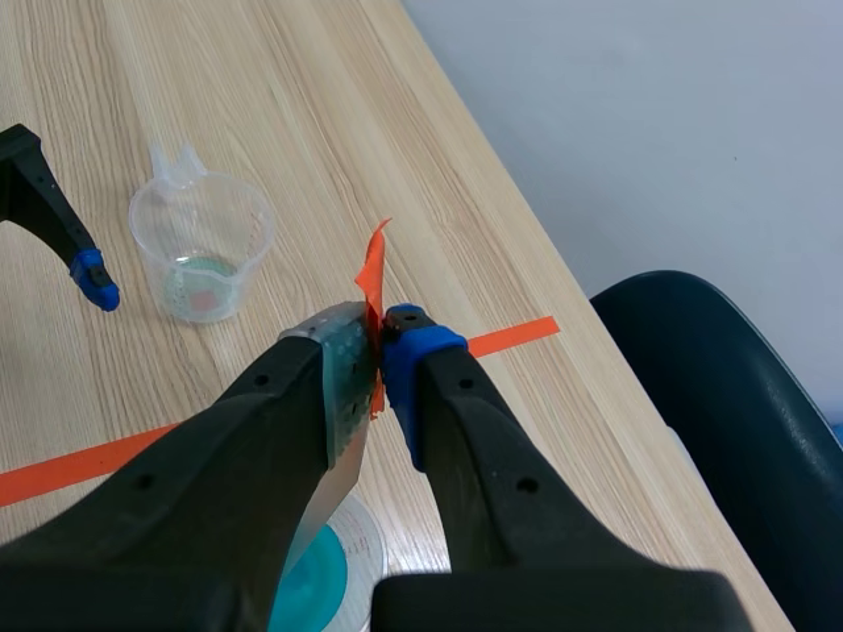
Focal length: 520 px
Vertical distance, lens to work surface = 38.6 centimeters.
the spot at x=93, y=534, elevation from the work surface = 31.8 centimeters.
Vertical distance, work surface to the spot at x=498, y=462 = 32.3 centimeters.
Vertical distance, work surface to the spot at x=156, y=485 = 31.4 centimeters.
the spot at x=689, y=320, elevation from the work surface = 4.8 centimeters.
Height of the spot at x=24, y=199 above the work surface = 15.3 centimeters.
